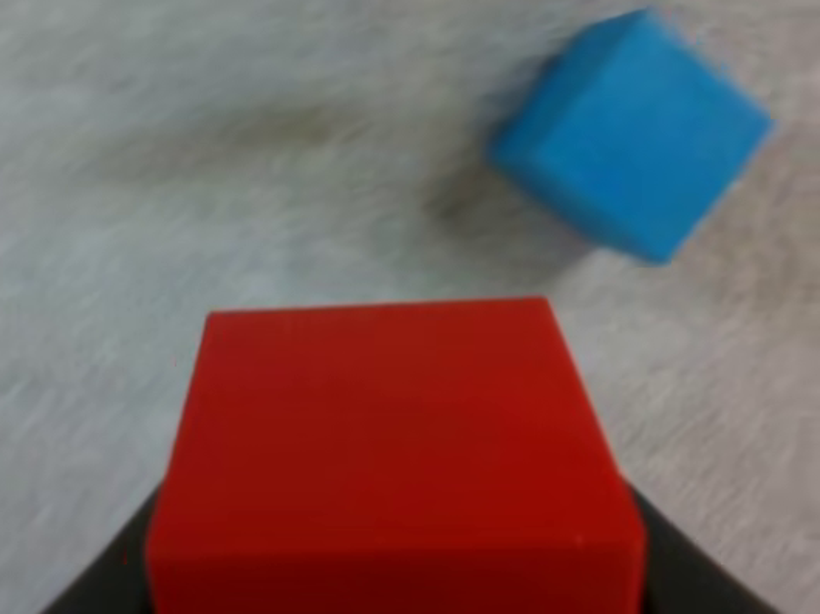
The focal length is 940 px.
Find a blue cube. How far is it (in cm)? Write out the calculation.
Location: (630, 136)
Edge pixels: (564, 217), (696, 55)
Span in the image = √((696 - 564)² + (217 - 55)²) = 209 px
Actual span ≈ 4.6 cm
Distance from the camera = focal length × actual span / span in the image = 940 × 4.6 / 209 = 20.7 cm
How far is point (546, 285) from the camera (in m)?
0.240
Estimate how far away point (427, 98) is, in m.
0.228
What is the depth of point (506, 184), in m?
0.235
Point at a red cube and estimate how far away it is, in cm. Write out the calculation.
Location: (396, 453)
Edge pixels: (172, 456), (611, 456)
Span in the image = 611 - 172 = 439 px
Actual span ≈ 4.2 cm
Distance from the camera = focal length × actual span / span in the image = 940 × 4.2 / 439 = 9.0 cm
